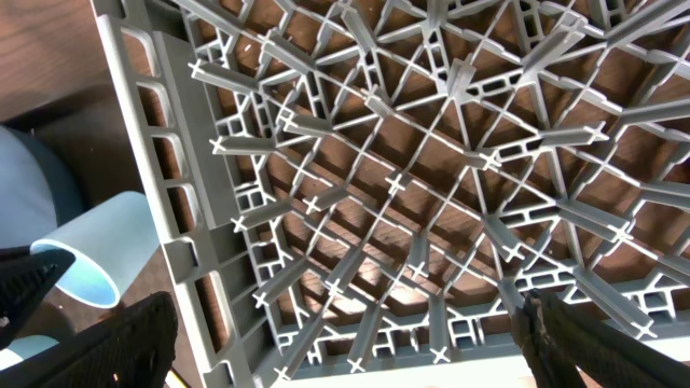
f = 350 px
[request] Left/right offset of the light blue cup at (109, 237) with respect to the end effector?
A) right 19 cm
B) left 19 cm
[reply] B) left 19 cm
[request] Work out where to send the fingers, relative to themselves, to reach the grey lattice plastic rack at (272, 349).
A) right 7 cm / up 19 cm / forward 16 cm
B) left 7 cm / up 19 cm / forward 16 cm
C) right 7 cm / down 19 cm / forward 16 cm
D) left 7 cm / down 19 cm / forward 16 cm
[reply] D) left 7 cm / down 19 cm / forward 16 cm
[request] What is the depth gap between the gripper fingertips and the light blue cup at (109, 237), along the approach direction only?
A) 27 cm
B) 17 cm
C) 11 cm
D) 42 cm
[reply] B) 17 cm
